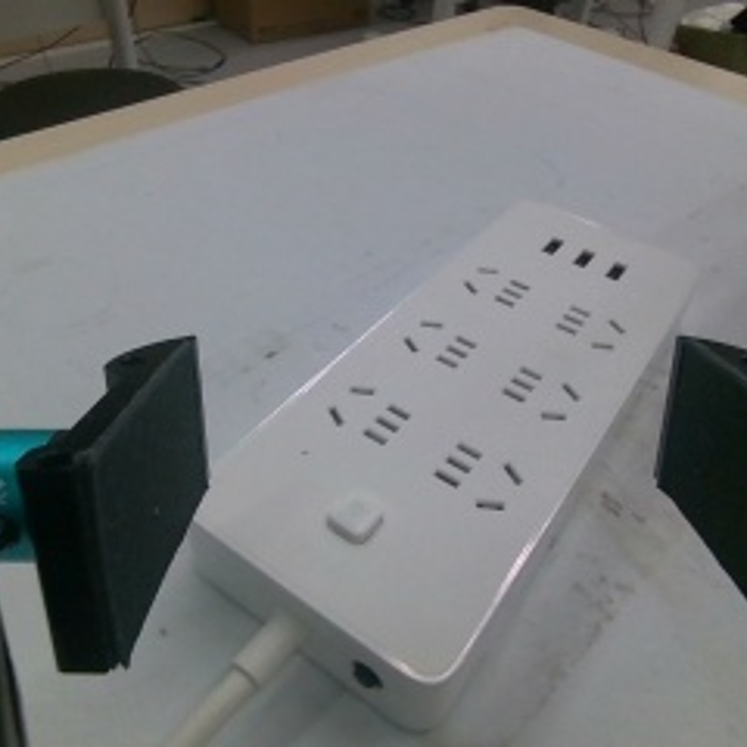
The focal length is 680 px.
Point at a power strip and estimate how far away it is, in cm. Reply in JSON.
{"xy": [381, 518], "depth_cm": 18.0}
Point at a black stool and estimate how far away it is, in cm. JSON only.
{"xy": [63, 98], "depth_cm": 97.3}
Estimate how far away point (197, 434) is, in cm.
10.5
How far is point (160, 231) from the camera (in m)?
0.33
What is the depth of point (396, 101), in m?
0.46
